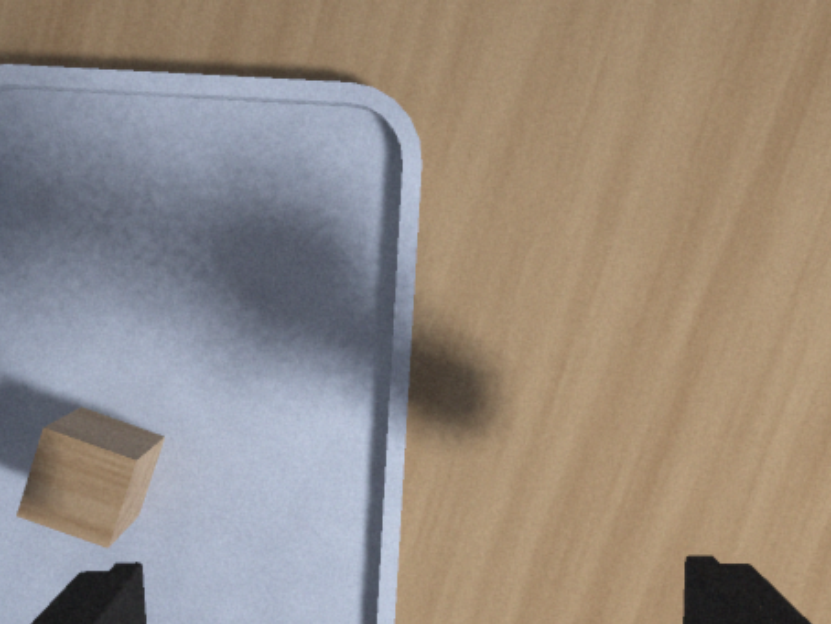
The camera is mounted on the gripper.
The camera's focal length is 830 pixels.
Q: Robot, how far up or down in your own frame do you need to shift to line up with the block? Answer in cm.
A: 1.1 centimeters up
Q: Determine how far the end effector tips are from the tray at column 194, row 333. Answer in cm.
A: about 9.6 centimeters
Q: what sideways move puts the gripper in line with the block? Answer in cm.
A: 7.5 centimeters to the left
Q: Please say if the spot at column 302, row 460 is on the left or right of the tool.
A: left
